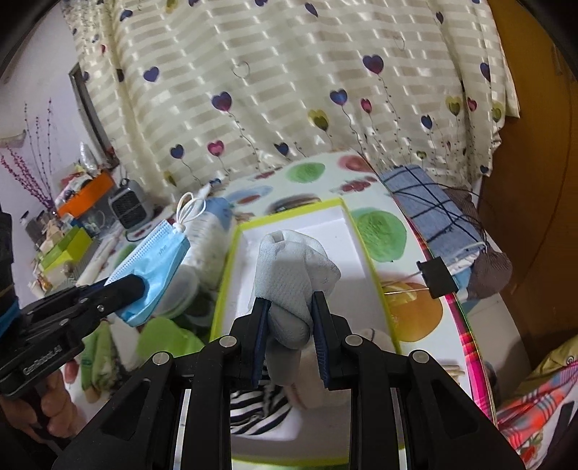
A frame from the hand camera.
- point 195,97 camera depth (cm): 51.0
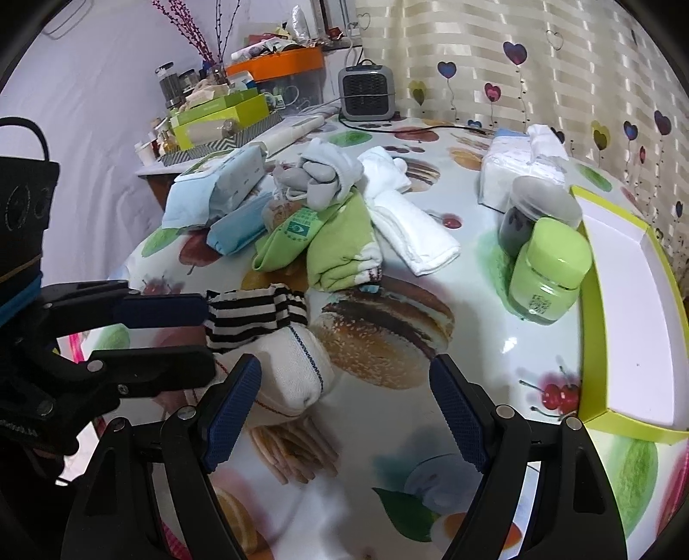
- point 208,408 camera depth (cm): 7.3
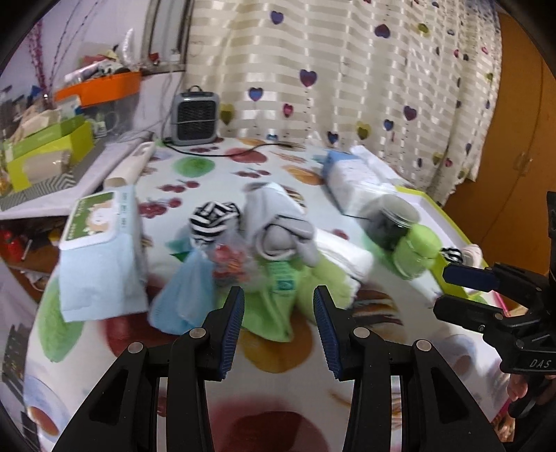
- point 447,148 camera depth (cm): 76.2
